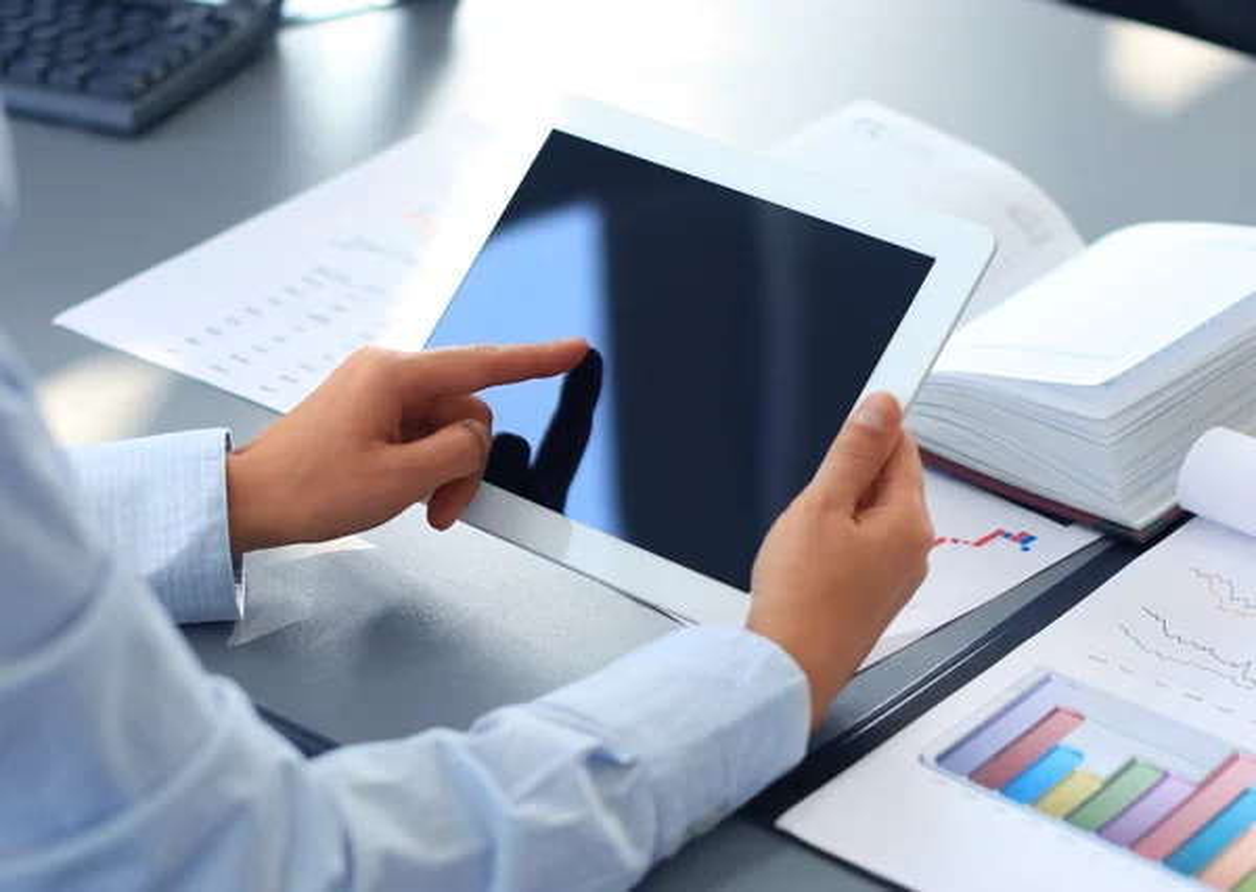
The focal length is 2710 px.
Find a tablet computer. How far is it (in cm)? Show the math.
Location: (691, 346)
Opposite edges: (499, 534), (850, 187)
Size in pixels = √((850 − 499)² + (534 − 187)²) = 494 px
True size ≈ 20.7 cm
Depth = focal length × true size / size in pixels = 2710 × 20.7 / 494 = 113.6 cm
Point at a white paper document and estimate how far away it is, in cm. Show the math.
Location: (321, 271)
Opposite edges: (111, 346), (543, 137)
Size in pixels = √((543 − 111)² + (346 − 137)²) = 480 px
True size ≈ 24.7 cm
Depth = focal length × true size / size in pixels = 2710 × 24.7 / 480 = 139.5 cm
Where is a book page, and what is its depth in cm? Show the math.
Location: (943, 187)
Opposite edges: (815, 122), (1074, 256)
Size in pixels = √((1074 − 815)² + (256 − 122)²) = 292 px
True size ≈ 15.5 cm
Depth = focal length × true size / size in pixels = 2710 × 15.5 / 292 = 143.9 cm
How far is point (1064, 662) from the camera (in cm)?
112.7
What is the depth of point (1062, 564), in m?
1.201
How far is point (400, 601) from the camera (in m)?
1.164
